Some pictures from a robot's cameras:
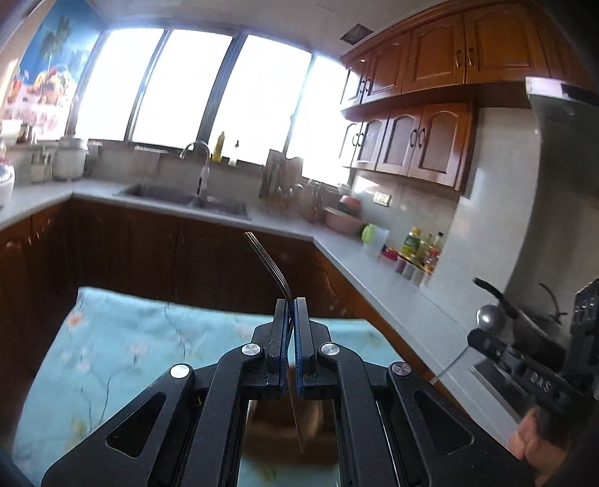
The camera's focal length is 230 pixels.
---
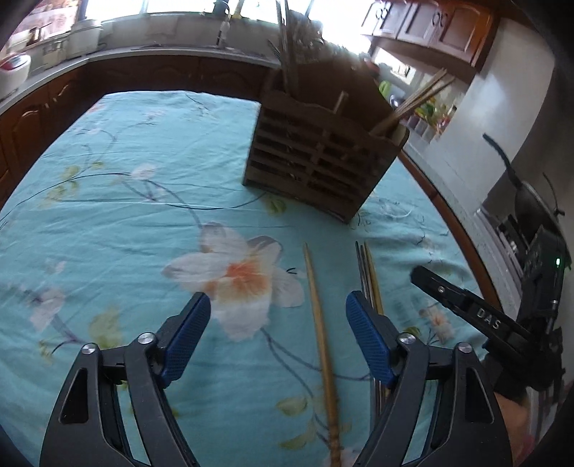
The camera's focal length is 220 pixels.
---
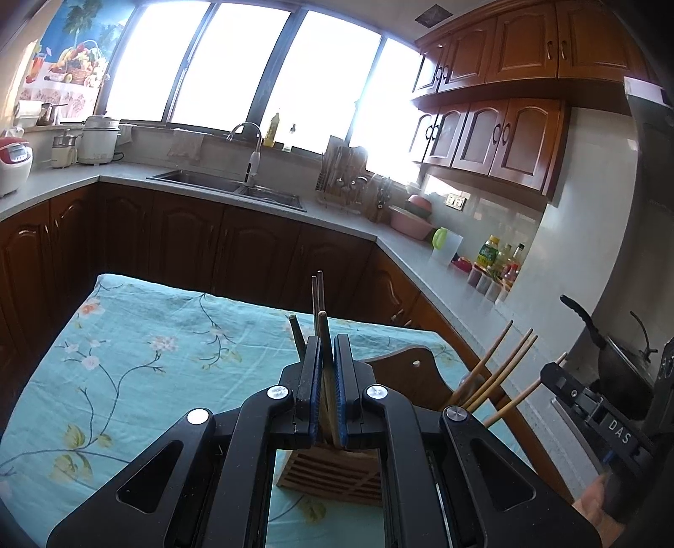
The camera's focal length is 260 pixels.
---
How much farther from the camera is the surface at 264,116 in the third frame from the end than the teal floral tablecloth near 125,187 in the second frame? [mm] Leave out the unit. 1435
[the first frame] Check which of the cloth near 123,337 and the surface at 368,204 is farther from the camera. surface at 368,204
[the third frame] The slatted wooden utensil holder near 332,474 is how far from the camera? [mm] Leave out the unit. 177
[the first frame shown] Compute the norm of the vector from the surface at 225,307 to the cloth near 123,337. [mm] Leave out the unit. 985
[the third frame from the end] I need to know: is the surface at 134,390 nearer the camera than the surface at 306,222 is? yes
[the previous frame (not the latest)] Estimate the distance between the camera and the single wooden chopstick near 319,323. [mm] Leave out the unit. 170
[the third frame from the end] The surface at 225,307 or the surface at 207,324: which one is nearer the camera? surface at 207,324
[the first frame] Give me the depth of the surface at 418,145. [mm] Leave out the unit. 918
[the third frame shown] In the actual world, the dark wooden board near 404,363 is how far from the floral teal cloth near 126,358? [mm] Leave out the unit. 344
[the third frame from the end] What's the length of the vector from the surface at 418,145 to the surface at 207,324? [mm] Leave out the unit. 1133
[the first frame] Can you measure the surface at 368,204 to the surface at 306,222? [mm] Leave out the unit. 541
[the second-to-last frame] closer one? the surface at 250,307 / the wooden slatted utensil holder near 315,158 surface at 250,307
